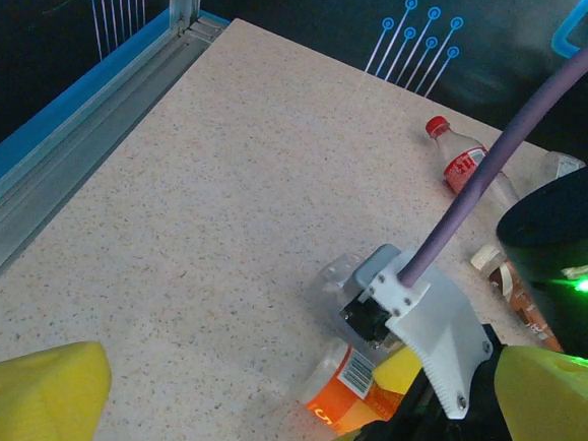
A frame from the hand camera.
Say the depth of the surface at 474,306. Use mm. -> 435 mm
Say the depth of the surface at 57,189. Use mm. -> 389 mm
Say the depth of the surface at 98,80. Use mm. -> 505 mm
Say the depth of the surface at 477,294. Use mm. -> 448 mm
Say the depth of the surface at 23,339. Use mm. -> 299 mm
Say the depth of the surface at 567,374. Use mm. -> 73 mm
